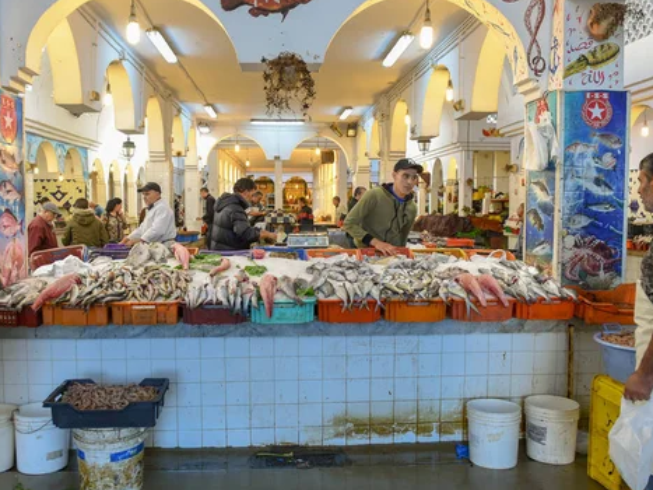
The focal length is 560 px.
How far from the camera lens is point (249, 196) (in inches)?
290

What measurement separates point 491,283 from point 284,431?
82.4 inches

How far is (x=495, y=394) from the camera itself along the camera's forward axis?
4815mm

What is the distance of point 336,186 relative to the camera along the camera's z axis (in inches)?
1179

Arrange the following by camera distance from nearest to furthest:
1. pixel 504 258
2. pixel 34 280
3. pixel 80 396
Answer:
1. pixel 80 396
2. pixel 34 280
3. pixel 504 258

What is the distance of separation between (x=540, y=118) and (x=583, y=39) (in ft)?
2.46

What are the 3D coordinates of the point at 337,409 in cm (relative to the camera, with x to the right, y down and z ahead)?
(9, 136, 467)

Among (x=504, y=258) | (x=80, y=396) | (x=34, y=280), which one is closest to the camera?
(x=80, y=396)

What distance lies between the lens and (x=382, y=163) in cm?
1686

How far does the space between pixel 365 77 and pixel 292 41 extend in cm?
975

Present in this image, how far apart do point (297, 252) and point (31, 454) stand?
330 cm

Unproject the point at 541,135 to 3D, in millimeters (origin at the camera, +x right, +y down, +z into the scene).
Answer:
(1944, -994, 5138)

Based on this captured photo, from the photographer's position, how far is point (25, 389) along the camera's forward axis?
4466 mm

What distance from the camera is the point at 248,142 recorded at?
3111 cm

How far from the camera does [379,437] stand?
4.71 m

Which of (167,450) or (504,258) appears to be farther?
(504,258)

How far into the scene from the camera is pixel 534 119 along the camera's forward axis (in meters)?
5.53

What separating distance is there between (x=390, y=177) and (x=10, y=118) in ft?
38.8

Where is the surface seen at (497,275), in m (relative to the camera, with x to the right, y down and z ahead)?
(1.47, 0.26, 4.89)

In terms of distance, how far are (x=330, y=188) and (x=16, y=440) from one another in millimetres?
30430

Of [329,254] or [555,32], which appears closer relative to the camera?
[555,32]

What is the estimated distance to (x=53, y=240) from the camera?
26.6 feet

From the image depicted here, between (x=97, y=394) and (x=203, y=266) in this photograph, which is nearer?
(x=97, y=394)
